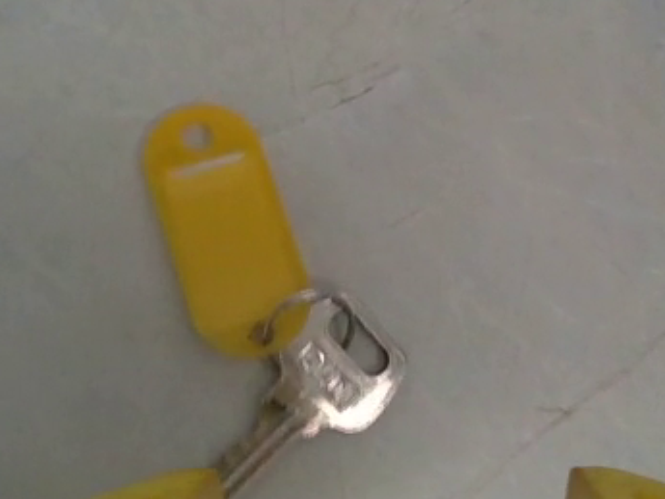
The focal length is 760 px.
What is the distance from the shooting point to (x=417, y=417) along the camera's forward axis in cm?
15.0

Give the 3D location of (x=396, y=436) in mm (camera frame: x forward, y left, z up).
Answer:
(148, -13, -36)

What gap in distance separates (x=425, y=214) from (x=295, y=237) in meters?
0.028

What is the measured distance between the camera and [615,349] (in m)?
0.164

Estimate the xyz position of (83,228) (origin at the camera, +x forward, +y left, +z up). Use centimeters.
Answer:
(14.0, 4.5, 0.4)

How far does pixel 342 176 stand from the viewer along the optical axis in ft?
0.504

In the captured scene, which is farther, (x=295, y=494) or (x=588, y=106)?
(x=588, y=106)

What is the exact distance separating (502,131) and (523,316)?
0.041 meters

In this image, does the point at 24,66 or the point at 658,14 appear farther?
the point at 658,14

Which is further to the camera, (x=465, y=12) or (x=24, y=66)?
(x=465, y=12)

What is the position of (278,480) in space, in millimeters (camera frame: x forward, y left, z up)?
(142, 10, -42)

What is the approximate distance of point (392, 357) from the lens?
15.0cm

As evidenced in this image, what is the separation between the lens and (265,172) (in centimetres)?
14.6

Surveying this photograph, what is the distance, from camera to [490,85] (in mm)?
166

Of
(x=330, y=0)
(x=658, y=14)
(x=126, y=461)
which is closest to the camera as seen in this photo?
(x=126, y=461)

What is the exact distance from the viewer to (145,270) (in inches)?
5.56

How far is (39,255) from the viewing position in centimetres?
13.7

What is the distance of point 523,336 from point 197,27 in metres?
0.092

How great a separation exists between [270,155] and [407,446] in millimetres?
63

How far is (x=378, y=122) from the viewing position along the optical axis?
15.7cm

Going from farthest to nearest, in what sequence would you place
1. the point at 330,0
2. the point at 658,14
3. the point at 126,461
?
1. the point at 658,14
2. the point at 330,0
3. the point at 126,461

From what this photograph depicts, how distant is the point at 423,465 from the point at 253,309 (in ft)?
0.150

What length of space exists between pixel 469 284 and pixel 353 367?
3.0 cm
